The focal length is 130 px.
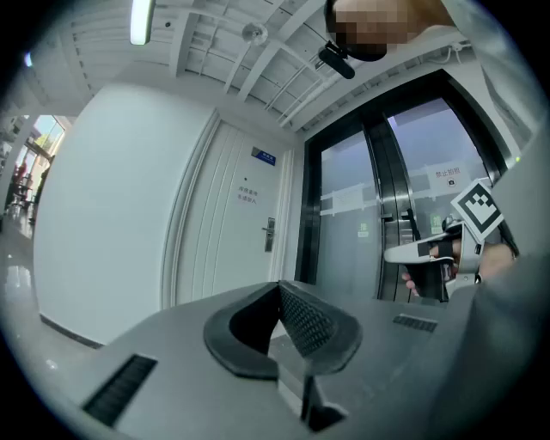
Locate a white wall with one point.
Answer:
(113,224)

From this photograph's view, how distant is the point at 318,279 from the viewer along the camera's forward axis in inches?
47.75

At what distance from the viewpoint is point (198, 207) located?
930 mm

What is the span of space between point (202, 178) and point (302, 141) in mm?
1466

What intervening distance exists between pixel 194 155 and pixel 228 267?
0.968 m

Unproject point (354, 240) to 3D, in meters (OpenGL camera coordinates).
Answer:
(0.671, -0.183, -1.008)

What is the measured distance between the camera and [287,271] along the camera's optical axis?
127.2cm

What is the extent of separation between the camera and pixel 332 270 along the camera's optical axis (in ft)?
3.668

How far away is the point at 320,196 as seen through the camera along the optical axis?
1.441 metres

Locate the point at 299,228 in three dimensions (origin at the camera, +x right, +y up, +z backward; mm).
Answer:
(260, -104, -1429)

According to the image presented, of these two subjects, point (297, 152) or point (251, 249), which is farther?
point (297, 152)

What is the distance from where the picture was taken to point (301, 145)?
165.7cm

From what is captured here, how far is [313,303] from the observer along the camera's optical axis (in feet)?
0.218

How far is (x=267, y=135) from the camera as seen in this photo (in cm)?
135.0

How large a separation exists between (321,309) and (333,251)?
1243 mm

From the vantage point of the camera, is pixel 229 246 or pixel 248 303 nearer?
pixel 248 303

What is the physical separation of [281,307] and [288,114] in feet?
6.617

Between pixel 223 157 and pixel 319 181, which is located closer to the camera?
pixel 223 157
